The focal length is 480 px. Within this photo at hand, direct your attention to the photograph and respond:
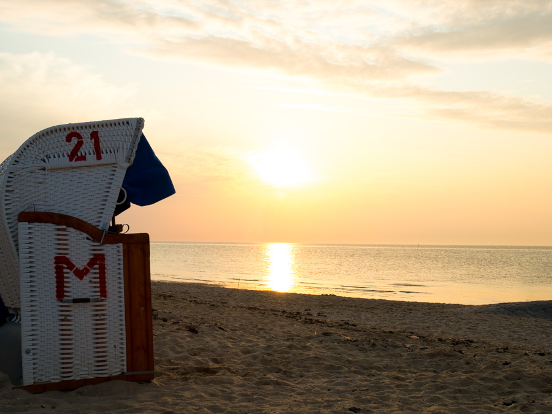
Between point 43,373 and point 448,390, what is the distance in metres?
3.90

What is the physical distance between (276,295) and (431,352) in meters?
11.0

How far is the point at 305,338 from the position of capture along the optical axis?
7669 mm

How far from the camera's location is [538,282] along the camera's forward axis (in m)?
31.7

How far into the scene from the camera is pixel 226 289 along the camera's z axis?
68.4 ft

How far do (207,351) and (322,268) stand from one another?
38545 mm

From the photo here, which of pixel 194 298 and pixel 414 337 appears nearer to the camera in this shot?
pixel 414 337

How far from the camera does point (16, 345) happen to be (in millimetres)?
4153

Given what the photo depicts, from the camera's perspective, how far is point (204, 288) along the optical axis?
2075 centimetres

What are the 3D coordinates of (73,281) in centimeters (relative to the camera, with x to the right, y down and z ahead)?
(-174, 64, 407)

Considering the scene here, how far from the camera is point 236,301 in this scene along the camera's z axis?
1502 centimetres

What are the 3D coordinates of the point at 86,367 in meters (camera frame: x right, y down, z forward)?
(-1.66, 1.41, 4.17)

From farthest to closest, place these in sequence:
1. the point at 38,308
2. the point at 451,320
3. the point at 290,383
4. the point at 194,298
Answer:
the point at 194,298
the point at 451,320
the point at 290,383
the point at 38,308

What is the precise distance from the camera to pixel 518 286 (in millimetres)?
28794

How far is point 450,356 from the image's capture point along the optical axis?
21.9 feet

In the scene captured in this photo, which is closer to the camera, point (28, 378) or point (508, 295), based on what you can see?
point (28, 378)

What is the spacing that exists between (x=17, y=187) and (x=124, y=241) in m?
1.01

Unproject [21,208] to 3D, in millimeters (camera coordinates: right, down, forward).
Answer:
(-2202, 16, 4082)

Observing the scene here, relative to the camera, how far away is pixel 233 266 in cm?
4729

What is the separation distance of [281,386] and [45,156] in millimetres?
3217

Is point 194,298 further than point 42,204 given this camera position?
Yes

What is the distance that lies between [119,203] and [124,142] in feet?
1.95

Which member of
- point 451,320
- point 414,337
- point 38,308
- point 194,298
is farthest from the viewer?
point 194,298
